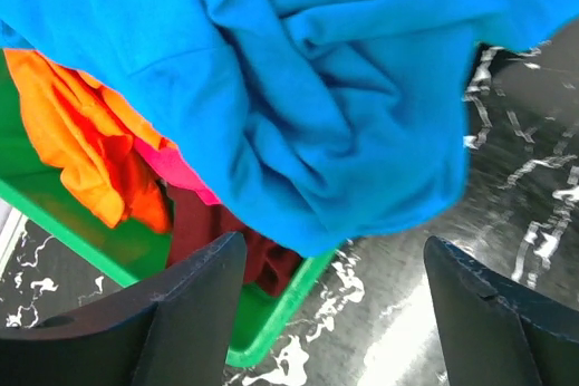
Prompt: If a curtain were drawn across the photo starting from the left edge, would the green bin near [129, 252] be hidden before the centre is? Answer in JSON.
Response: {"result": "yes"}

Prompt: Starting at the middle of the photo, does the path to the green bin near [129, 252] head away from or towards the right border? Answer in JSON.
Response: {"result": "away from"}

